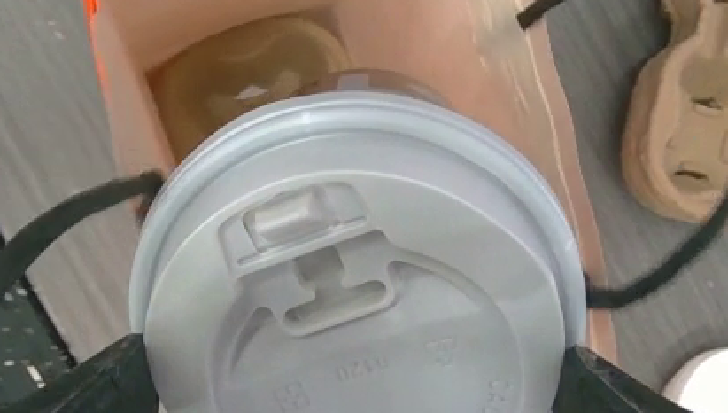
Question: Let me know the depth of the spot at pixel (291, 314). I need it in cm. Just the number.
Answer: 13.3

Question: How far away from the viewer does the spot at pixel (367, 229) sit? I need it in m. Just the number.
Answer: 0.124

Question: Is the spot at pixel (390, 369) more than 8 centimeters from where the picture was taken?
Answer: Yep.

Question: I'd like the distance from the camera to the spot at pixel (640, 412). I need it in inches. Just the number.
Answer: 4.0

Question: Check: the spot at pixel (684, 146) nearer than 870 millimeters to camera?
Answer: Yep.

